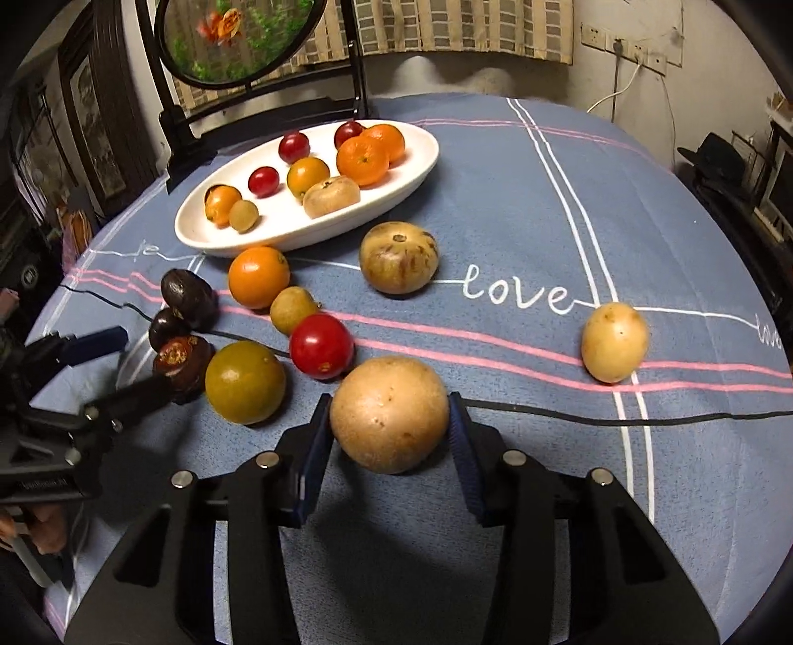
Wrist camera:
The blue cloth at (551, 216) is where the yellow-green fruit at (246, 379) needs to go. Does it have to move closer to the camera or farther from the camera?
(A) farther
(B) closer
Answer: (A) farther
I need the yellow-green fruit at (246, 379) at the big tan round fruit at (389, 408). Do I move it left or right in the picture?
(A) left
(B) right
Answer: (B) right
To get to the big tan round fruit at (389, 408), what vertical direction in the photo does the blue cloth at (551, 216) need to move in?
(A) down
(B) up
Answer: (A) down
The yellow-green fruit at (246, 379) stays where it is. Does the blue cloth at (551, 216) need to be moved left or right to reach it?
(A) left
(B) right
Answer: (A) left
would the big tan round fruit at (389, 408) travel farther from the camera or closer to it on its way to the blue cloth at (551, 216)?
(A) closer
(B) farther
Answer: (B) farther
